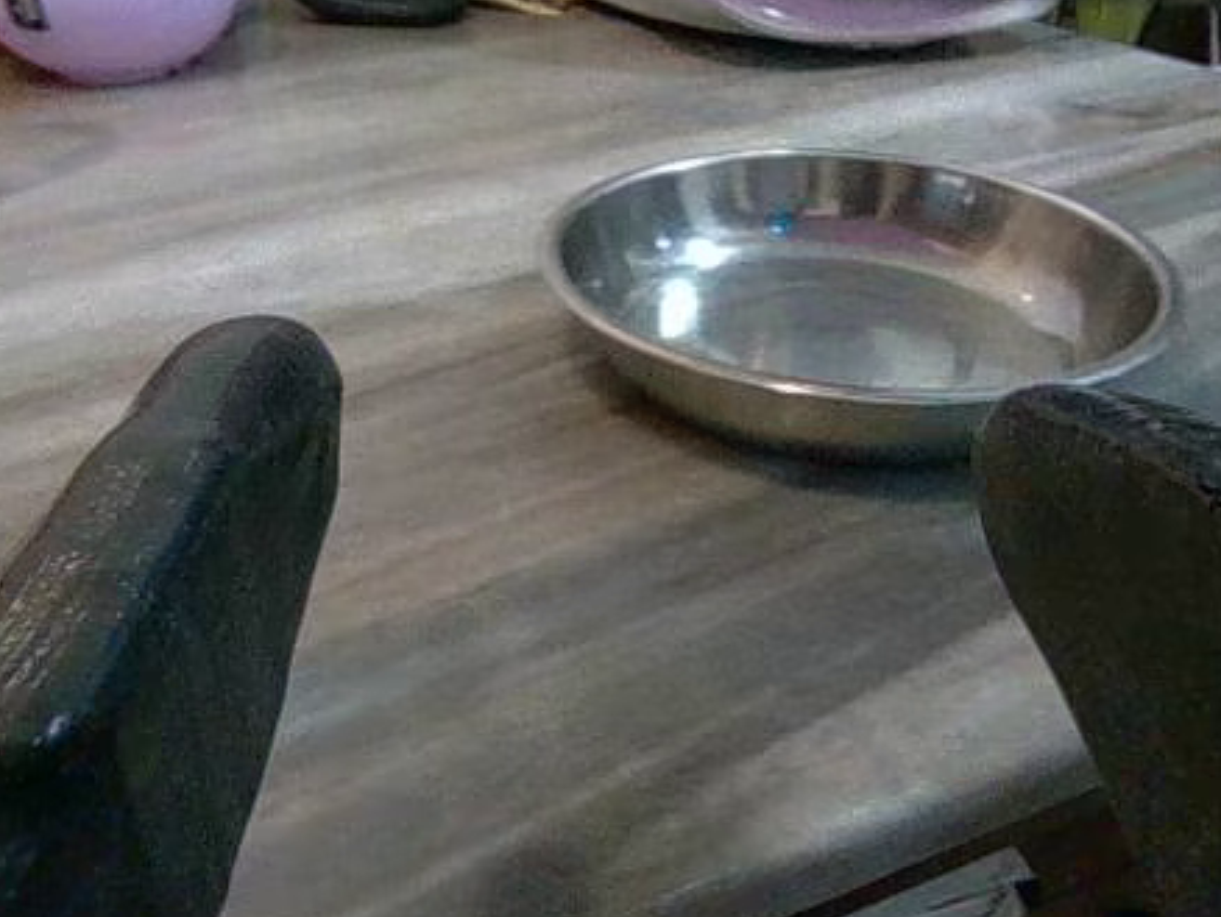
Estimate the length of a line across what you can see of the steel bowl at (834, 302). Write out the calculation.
Physical size ≈ 14.2 cm
Endpoints: (545, 266), (1160, 343)
Size in pixels = √((1160 − 545)² + (343 − 266)²) = 620 px
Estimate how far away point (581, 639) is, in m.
0.205
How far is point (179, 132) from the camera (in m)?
0.485
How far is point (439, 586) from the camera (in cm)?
21.7
